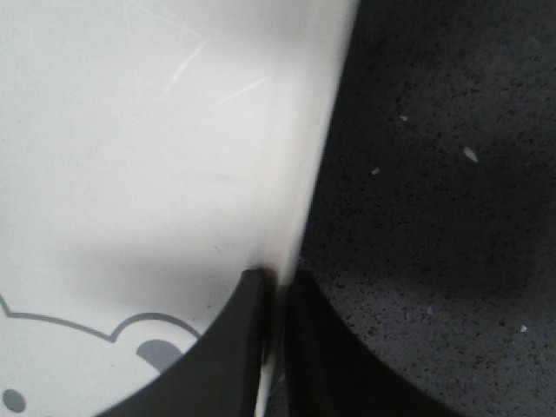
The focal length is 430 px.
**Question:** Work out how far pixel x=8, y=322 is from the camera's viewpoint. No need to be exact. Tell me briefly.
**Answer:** Pixel x=8, y=322 has a depth from the camera of 6in.

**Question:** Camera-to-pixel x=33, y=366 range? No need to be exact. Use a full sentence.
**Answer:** From where the picture was taken, pixel x=33, y=366 is about 6in away.

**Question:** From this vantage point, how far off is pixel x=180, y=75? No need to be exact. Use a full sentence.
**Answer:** Seen from the camera, pixel x=180, y=75 lies at a depth of 5in.

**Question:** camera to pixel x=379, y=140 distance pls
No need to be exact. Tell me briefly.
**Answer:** Pixel x=379, y=140 is at a depth of 7in.

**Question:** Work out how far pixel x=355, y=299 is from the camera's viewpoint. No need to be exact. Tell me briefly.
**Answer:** The depth at pixel x=355, y=299 is 7in.

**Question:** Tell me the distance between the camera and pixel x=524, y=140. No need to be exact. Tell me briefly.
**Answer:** The estimated depth of pixel x=524, y=140 from the camera is 7in.

